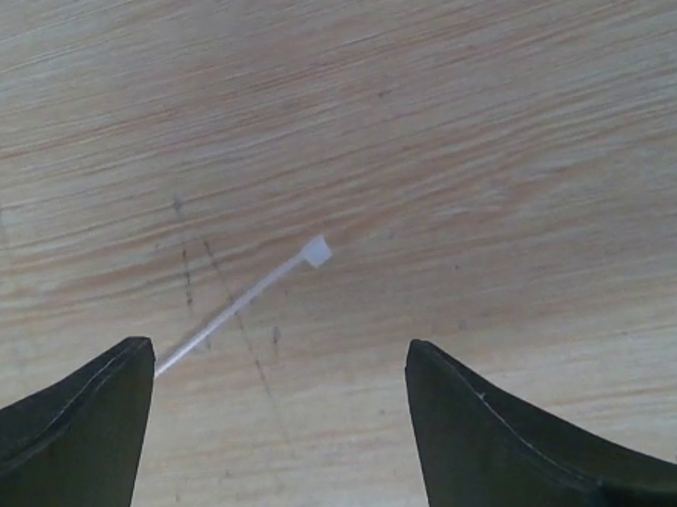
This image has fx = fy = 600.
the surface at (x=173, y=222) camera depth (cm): 18.0
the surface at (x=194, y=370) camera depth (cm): 18.0
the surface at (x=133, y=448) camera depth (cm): 12.7
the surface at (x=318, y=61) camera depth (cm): 17.5
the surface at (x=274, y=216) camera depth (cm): 17.7
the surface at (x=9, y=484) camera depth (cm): 7.2
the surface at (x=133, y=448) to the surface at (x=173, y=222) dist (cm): 7.4
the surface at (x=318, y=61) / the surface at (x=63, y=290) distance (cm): 10.5
